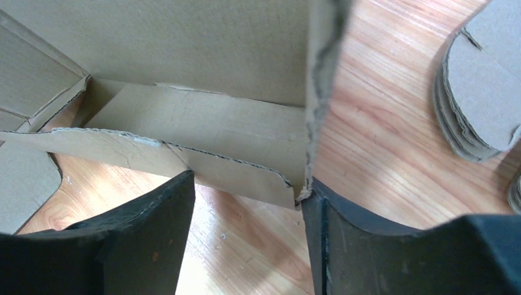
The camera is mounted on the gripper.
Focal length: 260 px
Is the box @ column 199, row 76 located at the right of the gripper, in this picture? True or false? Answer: False.
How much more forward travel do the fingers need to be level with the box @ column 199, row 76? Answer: Close to 0.05 meters.
